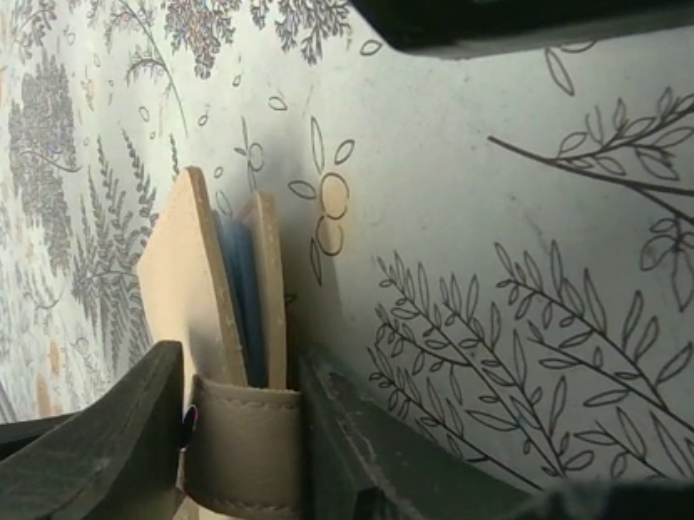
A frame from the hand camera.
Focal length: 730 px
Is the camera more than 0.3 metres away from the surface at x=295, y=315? no
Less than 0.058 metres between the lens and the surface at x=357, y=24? no
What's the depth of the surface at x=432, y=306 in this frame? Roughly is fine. approx. 0.12 metres
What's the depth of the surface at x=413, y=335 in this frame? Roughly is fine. approx. 0.13 metres
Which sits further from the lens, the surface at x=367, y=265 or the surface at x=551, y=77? the surface at x=367, y=265
